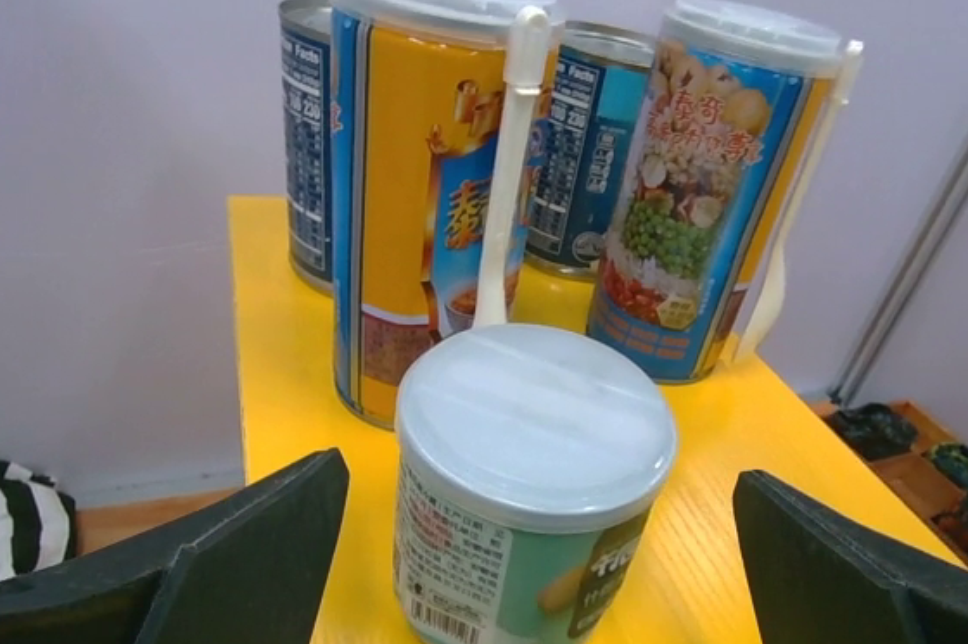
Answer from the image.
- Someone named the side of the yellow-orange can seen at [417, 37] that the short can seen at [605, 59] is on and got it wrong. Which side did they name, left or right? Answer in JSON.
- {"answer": "left"}
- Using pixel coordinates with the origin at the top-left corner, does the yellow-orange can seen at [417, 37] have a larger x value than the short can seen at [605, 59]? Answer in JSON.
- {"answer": "no"}
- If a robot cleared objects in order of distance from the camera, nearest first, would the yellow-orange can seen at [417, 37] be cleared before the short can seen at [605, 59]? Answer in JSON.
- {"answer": "yes"}
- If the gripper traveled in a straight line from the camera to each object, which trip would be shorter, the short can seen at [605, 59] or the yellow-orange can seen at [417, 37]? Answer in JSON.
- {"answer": "the yellow-orange can"}
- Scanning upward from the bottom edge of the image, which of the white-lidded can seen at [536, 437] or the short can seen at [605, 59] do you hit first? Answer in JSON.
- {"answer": "the white-lidded can"}
